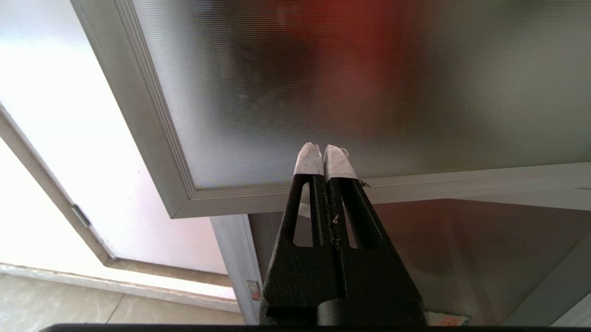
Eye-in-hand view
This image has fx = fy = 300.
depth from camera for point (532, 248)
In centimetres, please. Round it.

about 39 centimetres

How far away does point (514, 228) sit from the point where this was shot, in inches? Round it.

about 15 inches

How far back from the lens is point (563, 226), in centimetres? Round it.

about 36 centimetres

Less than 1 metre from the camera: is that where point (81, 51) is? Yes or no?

yes

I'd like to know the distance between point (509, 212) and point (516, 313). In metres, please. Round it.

about 0.25 metres

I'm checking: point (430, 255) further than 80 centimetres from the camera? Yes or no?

no

